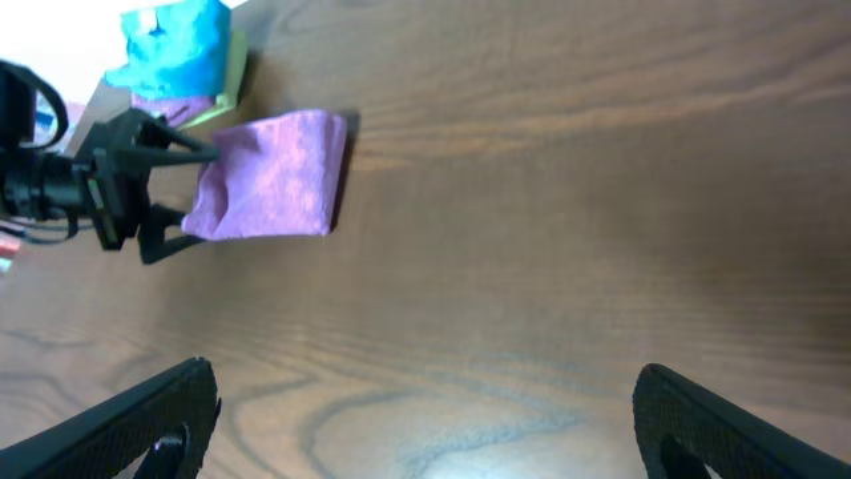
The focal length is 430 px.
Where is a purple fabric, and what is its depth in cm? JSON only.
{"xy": [267, 188], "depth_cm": 39.3}
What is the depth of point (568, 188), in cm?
28.4
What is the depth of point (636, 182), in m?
0.26
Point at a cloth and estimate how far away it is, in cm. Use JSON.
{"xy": [178, 32], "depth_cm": 53.1}
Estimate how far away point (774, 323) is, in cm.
20.5
